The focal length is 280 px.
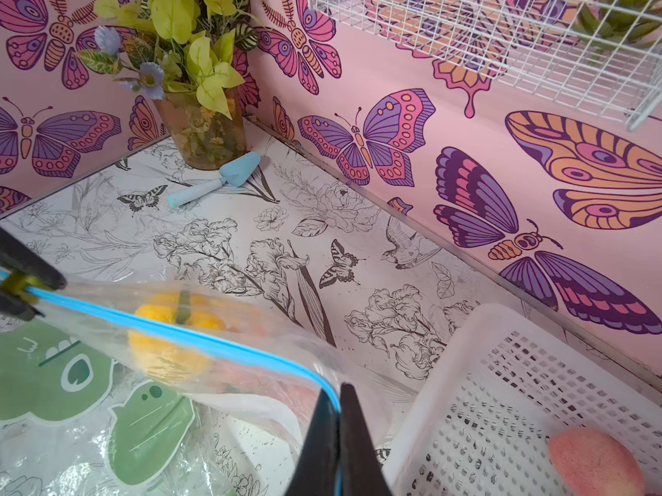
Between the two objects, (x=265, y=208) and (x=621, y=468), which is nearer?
(x=621, y=468)

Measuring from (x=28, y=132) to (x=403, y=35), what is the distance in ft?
2.332

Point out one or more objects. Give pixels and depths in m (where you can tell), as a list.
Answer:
- white basket [505, 387]: 0.372 m
- blue trowel [226, 177]: 0.580 m
- yellow fruit [170, 339]

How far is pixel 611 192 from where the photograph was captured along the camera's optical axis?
32.7 centimetres

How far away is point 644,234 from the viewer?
1.076ft

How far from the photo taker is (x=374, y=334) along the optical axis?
418 mm

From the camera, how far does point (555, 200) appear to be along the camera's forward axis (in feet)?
1.222

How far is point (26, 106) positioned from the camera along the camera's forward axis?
0.529 meters

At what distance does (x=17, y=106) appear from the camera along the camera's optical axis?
0.520 meters

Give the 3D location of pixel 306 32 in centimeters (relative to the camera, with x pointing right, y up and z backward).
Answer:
(-4.3, 35.6, -48.9)

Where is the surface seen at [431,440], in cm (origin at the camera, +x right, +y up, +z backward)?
(12.4, -22.1, -34.3)

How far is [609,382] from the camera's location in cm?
29.1

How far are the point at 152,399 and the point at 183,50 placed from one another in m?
0.536

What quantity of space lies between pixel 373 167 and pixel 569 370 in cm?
41.6

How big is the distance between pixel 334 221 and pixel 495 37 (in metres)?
0.338

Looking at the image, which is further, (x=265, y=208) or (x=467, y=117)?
(x=265, y=208)

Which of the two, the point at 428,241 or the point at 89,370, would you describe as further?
the point at 428,241

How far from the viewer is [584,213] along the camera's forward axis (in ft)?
1.173
